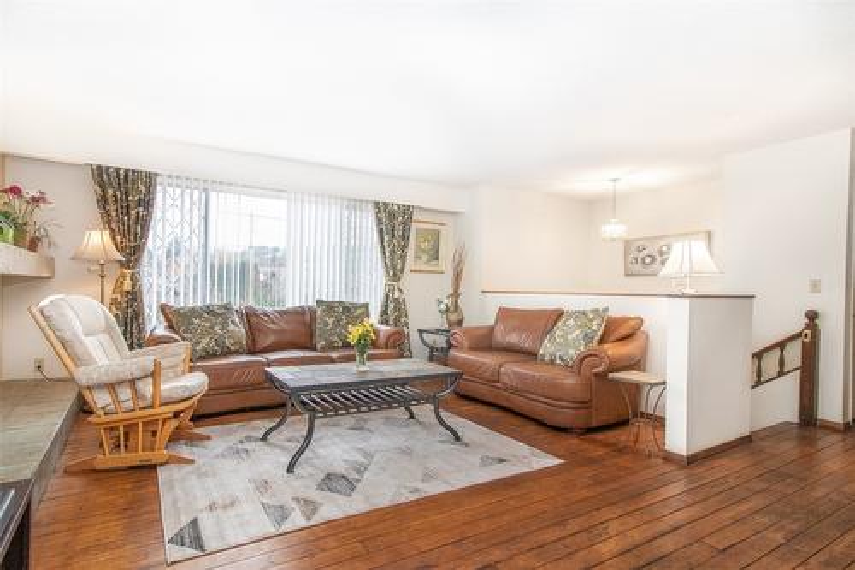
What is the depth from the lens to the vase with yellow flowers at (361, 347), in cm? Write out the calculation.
Opposite edges: (352, 323), (367, 368)
Physical size across the view ≈ 33.8 cm
Apparent size = √((367 - 352)² + (368 - 323)²) = 47 px
Focal length ≈ 450 px
Distance = focal length × physical size / apparent size = 450 × 33.8 / 47 = 323.6 cm
